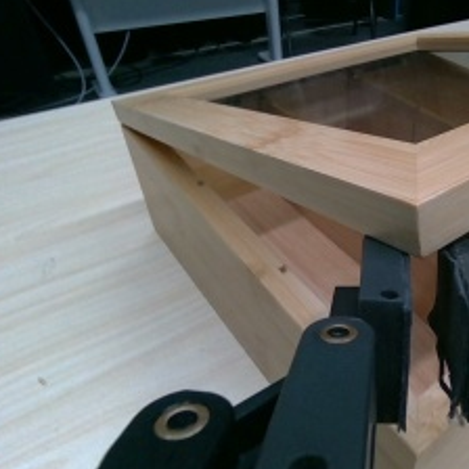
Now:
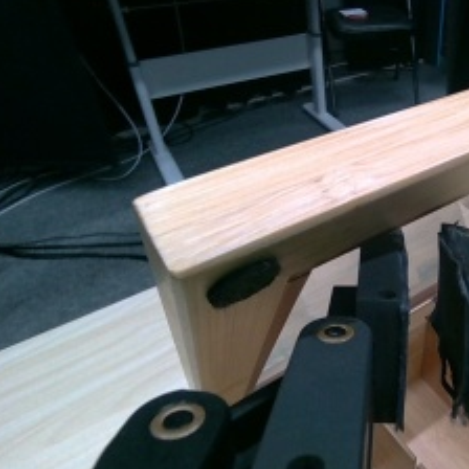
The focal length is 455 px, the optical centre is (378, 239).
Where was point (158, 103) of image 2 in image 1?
[102, 39]
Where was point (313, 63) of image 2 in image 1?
[267, 7]
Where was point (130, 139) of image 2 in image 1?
[74, 79]
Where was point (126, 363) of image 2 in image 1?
[48, 150]
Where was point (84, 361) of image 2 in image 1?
[2, 148]
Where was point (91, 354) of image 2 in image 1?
[10, 144]
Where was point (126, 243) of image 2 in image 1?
hidden
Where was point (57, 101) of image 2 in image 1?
out of view
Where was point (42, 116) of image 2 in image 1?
out of view
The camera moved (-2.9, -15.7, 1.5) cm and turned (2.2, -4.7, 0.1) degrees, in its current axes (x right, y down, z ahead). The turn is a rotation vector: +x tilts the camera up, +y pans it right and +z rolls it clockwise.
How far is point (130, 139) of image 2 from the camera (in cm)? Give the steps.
Match in image 1: (74, 79)
Lens distortion: small
With the camera's turn undone = (74, 79) rotated by (-2.2, 4.7, -0.1) degrees = (128, 106)
Shift in y = 106 - 139 = -33 px
Pixels from centre = 106 - 239 = -133 px
Depth = (focal length * move down - pixels from centre * move ahead) / shift = (455 * (-15.7) - (-133) * 1.5) / (-33) = (-7143.5 - (-199.5)) / (-33) = -6944 / (-33) = 210.4 cm
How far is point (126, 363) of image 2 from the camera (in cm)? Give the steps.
Match in image 1: (48, 150)
Lens distortion: small
With the camera's turn undone = (48, 150) rotated by (-2.2, 4.7, -0.1) degrees = (104, 173)
Shift in y = 173 - 363 = -190 px
Pixels from centre = 173 - 239 = -66 px
Depth = (focal length * move down - pixels from centre * move ahead) / shift = (455 * (-15.7) - (-66) * 1.5) / (-190) = (-7143.5 - (-99)) / (-190) = -7044.5 / (-190) = 37.1 cm
